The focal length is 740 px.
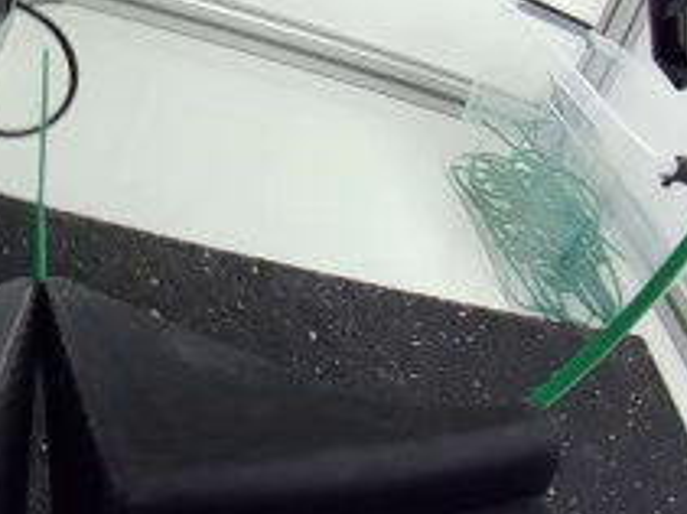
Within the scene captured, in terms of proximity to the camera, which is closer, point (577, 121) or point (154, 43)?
point (577, 121)

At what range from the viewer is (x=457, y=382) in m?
0.482

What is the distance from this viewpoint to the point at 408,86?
2.750ft

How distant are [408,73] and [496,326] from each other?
38.0 centimetres

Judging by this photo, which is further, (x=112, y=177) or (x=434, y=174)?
(x=434, y=174)

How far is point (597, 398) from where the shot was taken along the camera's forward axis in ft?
1.787

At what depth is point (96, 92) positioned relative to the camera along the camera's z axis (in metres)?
0.567

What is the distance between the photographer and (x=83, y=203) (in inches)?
17.94

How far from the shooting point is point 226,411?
0.056 metres

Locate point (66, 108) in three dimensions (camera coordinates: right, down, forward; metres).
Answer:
(-0.205, -0.110, 0.516)

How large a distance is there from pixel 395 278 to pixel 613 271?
189 millimetres

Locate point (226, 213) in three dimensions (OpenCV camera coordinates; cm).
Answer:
(-8.4, -3.2, 52.6)

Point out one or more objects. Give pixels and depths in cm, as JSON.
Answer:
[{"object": "bin", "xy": [551, 187], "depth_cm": 57.9}]

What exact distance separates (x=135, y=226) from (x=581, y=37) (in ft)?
1.694

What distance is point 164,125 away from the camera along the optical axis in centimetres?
57.4

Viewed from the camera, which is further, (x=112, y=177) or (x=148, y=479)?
(x=112, y=177)

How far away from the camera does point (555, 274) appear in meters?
0.575

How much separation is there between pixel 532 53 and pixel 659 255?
0.200m
